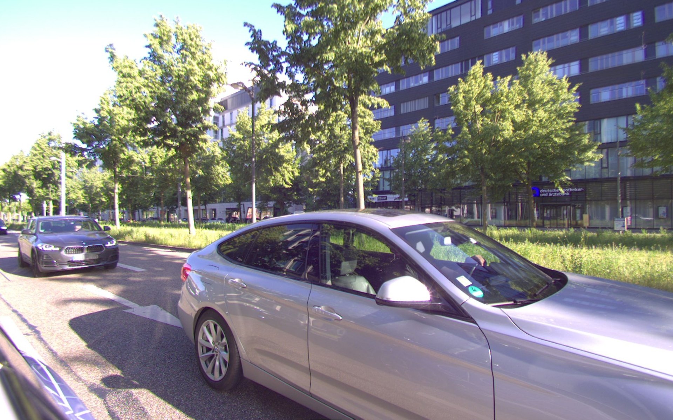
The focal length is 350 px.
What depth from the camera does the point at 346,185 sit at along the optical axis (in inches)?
1466

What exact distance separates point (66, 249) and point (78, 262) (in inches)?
17.5

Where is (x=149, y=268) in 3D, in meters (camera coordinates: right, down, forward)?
(-5.15, 1.65, 9.89)

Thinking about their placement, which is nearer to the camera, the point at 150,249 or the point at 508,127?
the point at 150,249

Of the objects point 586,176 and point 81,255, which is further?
point 586,176

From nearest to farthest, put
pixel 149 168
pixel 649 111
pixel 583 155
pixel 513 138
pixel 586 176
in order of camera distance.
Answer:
1. pixel 513 138
2. pixel 649 111
3. pixel 583 155
4. pixel 586 176
5. pixel 149 168

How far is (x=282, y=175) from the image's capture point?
33.7 m

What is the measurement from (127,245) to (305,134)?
40.5 feet

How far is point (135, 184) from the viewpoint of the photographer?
1967 inches

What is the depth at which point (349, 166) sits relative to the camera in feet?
92.7

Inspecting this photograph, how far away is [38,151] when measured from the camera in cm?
3516

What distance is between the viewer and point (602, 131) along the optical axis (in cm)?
3538

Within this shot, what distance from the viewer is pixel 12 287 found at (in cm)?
759

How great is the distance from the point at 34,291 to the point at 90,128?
18.3m

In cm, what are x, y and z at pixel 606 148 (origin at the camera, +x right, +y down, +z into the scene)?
(2749, -589, 3496)

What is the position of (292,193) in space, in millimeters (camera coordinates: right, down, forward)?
(-5006, -2003, 45278)

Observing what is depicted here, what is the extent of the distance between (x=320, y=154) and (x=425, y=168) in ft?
37.1

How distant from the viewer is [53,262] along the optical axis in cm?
877

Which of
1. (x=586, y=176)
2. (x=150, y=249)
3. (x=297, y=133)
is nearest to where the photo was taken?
(x=297, y=133)

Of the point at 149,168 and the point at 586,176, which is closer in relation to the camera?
the point at 586,176

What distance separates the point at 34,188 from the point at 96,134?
30.3 metres

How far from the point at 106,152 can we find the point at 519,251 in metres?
24.6

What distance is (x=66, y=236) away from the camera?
30.6ft
